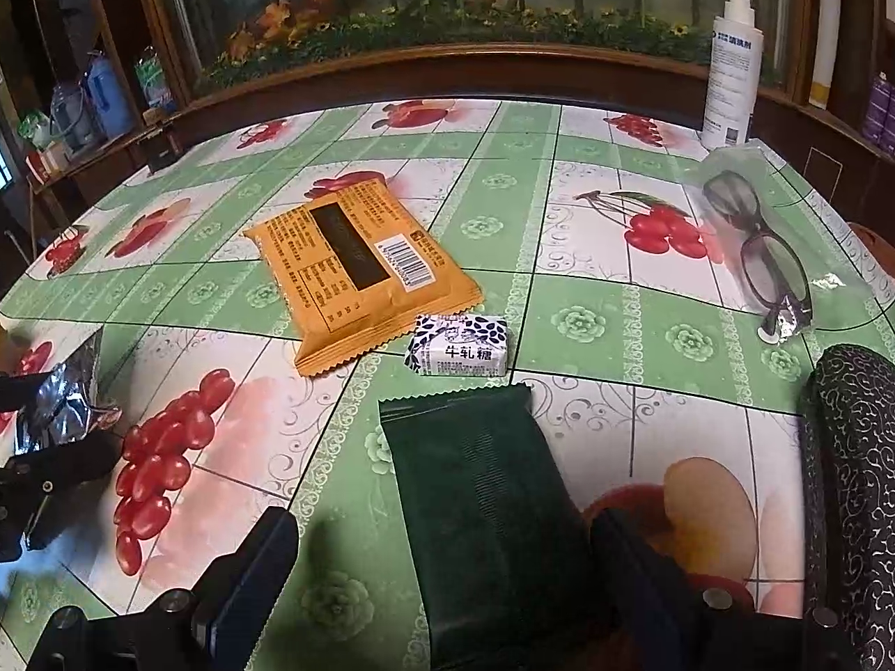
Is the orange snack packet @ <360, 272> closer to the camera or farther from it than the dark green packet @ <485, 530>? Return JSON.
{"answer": "farther"}
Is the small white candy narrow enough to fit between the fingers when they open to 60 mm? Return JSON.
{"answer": true}
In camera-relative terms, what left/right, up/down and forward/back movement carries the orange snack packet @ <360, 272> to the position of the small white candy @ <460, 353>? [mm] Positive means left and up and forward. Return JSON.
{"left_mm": -40, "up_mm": -36, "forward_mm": -21}
